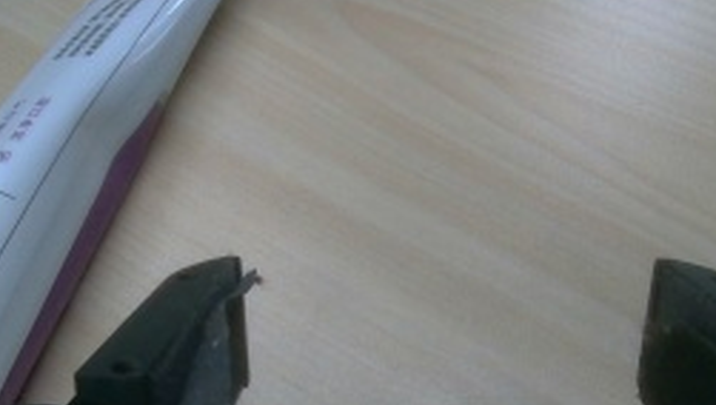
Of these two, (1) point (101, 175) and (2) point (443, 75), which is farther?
(2) point (443, 75)

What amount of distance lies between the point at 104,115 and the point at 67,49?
22 millimetres

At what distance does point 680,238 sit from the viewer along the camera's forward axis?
0.15 m

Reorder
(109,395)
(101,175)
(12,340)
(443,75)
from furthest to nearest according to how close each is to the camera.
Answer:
(443,75)
(101,175)
(12,340)
(109,395)

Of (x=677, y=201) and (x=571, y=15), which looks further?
(x=571, y=15)

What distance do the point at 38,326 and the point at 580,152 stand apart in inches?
5.37

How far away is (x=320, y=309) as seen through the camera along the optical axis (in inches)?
5.58

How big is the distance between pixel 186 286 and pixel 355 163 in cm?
8.5

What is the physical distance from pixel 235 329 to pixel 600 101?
13.0 centimetres

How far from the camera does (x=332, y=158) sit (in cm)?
16.6

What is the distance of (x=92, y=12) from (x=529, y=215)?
0.411 ft

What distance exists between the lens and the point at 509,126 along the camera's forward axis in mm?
171

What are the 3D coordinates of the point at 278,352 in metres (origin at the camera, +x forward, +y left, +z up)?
(0.136, 0.018, -0.033)

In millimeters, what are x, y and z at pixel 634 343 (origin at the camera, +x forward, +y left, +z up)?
(134, -62, -32)

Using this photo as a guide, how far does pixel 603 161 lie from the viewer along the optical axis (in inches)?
6.40

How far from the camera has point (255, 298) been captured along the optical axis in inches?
5.66

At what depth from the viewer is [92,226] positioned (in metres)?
0.15

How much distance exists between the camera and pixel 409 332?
13.7cm

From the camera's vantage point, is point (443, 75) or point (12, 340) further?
point (443, 75)

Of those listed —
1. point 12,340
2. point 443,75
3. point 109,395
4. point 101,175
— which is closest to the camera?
point 109,395

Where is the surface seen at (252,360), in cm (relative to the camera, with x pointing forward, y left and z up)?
(13.5, 2.3, -3.5)

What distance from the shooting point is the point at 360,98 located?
0.585 ft

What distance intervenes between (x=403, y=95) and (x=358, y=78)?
0.01 metres
